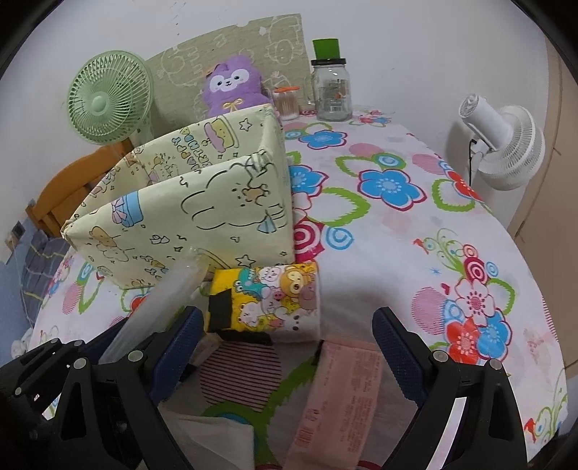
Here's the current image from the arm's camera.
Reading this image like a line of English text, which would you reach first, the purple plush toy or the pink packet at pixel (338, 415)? The purple plush toy
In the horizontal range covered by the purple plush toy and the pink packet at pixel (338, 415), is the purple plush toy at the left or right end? Left
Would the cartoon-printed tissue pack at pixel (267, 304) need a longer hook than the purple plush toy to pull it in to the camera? No
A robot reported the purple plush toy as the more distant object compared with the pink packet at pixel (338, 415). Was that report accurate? Yes
